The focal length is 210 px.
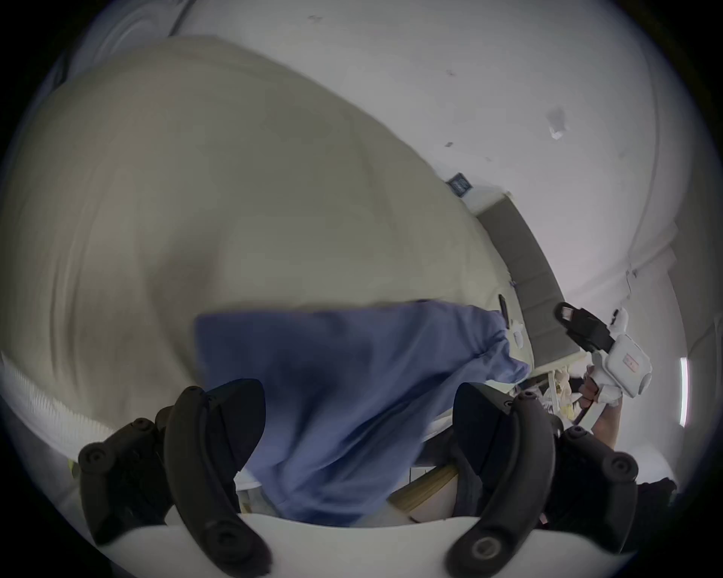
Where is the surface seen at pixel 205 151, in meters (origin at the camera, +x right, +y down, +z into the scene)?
(-0.152, -0.135, 0.141)

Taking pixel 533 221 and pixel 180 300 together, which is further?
pixel 533 221

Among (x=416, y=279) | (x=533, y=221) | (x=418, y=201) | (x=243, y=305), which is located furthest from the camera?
(x=533, y=221)

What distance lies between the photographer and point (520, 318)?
3.059 ft

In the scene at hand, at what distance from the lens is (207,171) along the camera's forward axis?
13.9 centimetres

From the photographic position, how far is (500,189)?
1.270 metres

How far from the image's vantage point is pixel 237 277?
136 mm

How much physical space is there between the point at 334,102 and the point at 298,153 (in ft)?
1.115

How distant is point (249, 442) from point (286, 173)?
0.784 ft

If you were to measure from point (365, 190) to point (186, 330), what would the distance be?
28.6cm

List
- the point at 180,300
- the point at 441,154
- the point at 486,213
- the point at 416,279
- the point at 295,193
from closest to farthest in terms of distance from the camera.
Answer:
the point at 180,300 → the point at 295,193 → the point at 416,279 → the point at 441,154 → the point at 486,213

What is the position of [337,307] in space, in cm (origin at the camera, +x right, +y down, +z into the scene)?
(-2.2, 1.6, 18.8)

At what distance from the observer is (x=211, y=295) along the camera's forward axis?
0.387ft

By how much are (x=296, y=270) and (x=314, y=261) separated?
0.022 metres

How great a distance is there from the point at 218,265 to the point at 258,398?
3.71 inches

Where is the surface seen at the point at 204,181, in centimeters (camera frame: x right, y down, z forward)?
(-13.5, -9.4, 13.5)

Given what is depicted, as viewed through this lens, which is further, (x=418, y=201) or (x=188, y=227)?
(x=418, y=201)

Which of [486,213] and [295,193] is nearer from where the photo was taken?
[295,193]

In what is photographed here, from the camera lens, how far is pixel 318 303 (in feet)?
0.578

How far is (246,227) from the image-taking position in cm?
15.2

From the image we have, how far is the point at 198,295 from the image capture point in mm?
112

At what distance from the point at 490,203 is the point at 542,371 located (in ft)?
3.973

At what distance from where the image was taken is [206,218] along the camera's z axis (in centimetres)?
13.0
